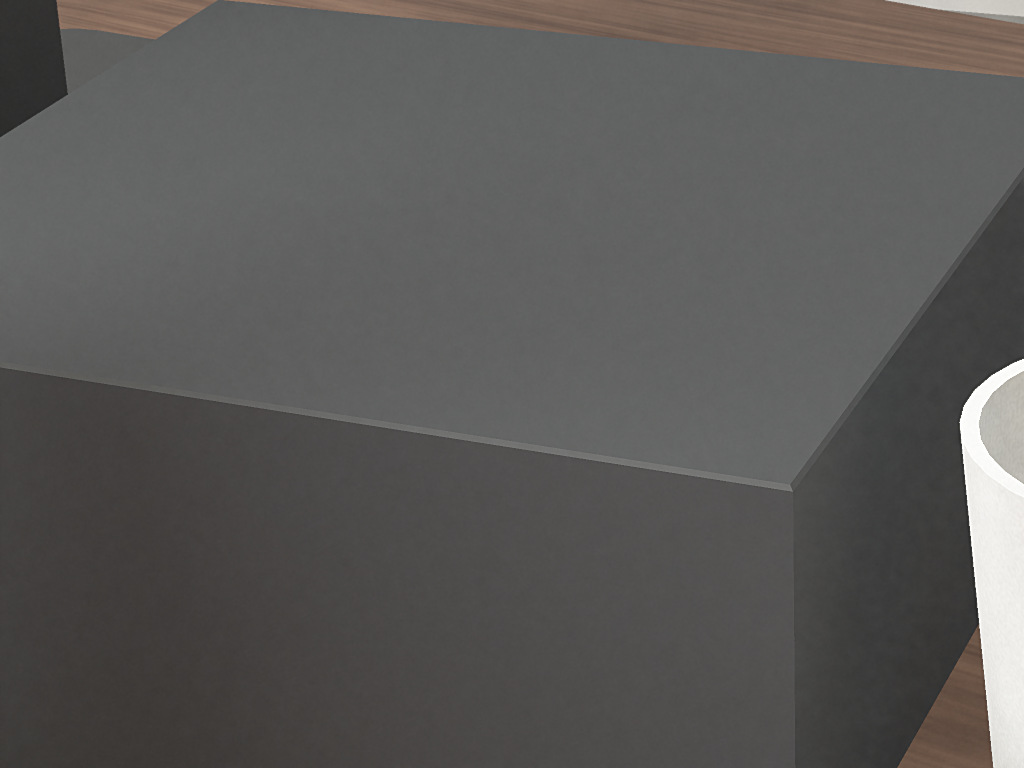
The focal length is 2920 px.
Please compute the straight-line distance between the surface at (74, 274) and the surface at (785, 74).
17.6 cm
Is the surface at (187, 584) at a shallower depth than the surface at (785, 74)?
yes
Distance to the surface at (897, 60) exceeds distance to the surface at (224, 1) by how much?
It's 21.1 cm farther away.
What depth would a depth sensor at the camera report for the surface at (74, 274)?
Around 57.4 cm.
